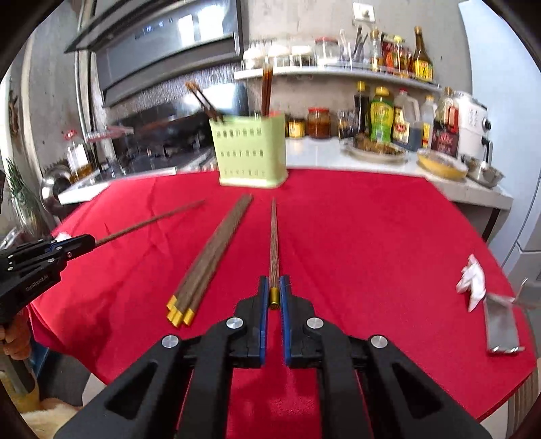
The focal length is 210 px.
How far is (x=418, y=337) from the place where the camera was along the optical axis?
13.6 cm

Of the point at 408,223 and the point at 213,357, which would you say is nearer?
the point at 213,357

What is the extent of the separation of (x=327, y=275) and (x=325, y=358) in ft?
0.53

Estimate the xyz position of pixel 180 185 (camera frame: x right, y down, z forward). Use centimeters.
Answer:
(-22.1, -10.9, 45.5)

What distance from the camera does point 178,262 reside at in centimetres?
24.3

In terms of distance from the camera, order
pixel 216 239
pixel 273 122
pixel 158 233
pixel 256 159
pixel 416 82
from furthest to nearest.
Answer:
pixel 416 82, pixel 256 159, pixel 273 122, pixel 158 233, pixel 216 239

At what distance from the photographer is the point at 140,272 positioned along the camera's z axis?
0.754 ft

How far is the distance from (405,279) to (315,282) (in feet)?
0.34

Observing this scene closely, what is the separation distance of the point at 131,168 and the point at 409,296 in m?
0.94

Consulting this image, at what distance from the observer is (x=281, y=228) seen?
0.28 meters

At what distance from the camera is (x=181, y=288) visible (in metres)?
0.20

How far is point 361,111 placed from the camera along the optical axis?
2.214ft

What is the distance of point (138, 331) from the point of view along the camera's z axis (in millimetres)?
161

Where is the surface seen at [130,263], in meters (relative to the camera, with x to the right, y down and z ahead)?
(-0.202, 0.047, 0.243)

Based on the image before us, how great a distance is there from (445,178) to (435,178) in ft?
0.13

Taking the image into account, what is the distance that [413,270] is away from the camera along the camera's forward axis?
0.20m

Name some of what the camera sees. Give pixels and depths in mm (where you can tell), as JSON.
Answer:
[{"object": "holder", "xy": [249, 152], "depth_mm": 373}, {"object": "crumpled tissue", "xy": [472, 280]}, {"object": "metal clip", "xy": [502, 324]}]

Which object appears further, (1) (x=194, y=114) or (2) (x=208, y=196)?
(1) (x=194, y=114)
